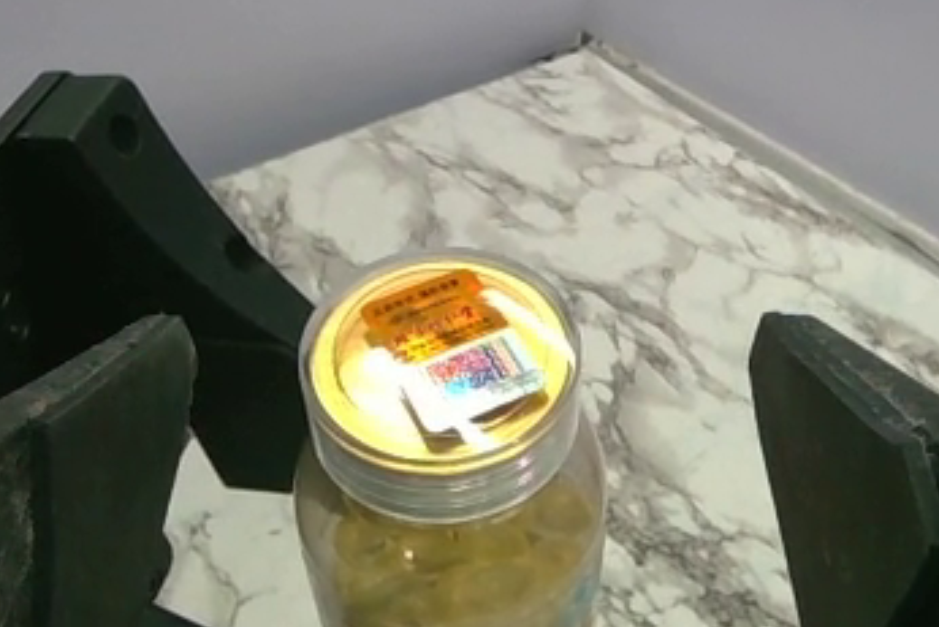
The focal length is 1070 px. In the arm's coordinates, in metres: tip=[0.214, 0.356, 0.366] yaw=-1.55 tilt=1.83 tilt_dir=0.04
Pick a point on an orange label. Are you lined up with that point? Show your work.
Orange label: pixel (441, 313)
Going straight down, the gripper lands at: (471, 334)
Error right in the picture ≈ -0.004 m
Error up in the picture ≈ 0.005 m
Picture right, in the arm's axes = (cos(yaw), sin(yaw)) = (cos(-1.55), sin(-1.55)) = (0.021, -1.000)
Picture up, in the arm's axes = (-sin(yaw), cos(yaw)) = (1.000, 0.021)
Move = error right * picture right + error up * picture up = -0.004 * (0.021, -1.000) + 0.005 * (1.000, 0.021) = (0.005, 0.004) m
New position = tip + move = (0.214, 0.356) + (0.005, 0.004) = (0.219, 0.360) m
Length of the move = sqrt(0.005^2 + 0.004^2) = 0.006 m
Lined up (within 0.02 m)? 0.006 < 0.02, so yes
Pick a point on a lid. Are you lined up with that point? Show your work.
Lid: pixel (435, 367)
Going straight down, the gripper lands at: (471, 334)
Error right in the picture ≈ -0.004 m
Error up in the picture ≈ -0.005 m
Picture right, in the arm's axes = (cos(yaw), sin(yaw)) = (cos(-1.55), sin(-1.55)) = (0.021, -1.000)
Picture up, in the arm's axes = (-sin(yaw), cos(yaw)) = (1.000, 0.021)
Move = error right * picture right + error up * picture up = -0.004 * (0.021, -1.000) + (-0.005) * (1.000, 0.021) = (-0.005, 0.004) m
New position = tip + move = (0.214, 0.356) + (-0.005, 0.004) = (0.209, 0.360) m
Length of the move = sqrt((-0.005)^2 + 0.004^2) = 0.006 m
Lined up (within 0.02 m)? 0.006 < 0.02, so yes
